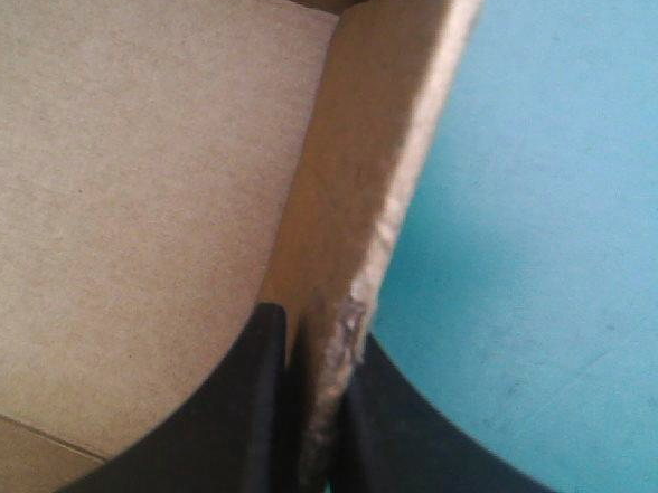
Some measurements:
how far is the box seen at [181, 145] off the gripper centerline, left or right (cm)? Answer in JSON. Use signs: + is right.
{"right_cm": -4.2}
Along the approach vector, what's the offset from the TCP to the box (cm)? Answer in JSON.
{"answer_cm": 8.2}
